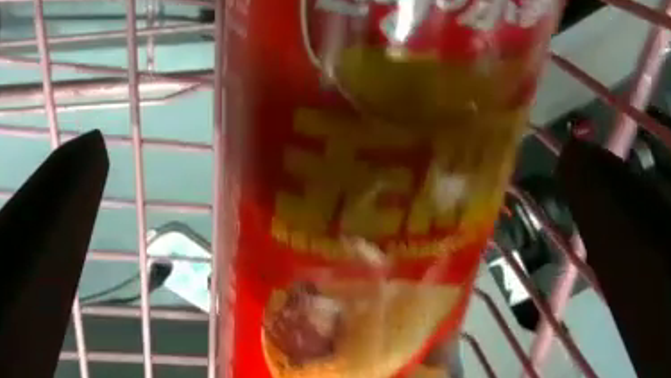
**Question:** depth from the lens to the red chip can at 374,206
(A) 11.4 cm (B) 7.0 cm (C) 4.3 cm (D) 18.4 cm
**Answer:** A

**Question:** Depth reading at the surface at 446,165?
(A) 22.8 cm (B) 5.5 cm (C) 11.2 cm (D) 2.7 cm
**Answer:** C

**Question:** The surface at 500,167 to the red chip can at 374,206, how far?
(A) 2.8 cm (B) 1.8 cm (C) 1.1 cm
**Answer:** A

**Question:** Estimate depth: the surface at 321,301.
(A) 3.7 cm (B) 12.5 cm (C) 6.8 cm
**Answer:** B

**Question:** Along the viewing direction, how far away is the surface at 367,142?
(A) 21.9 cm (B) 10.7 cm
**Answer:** B

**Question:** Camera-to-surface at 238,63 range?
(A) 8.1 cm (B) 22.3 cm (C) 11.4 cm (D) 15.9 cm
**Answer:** C

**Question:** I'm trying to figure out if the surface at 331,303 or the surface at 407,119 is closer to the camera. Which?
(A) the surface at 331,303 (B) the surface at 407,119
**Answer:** B

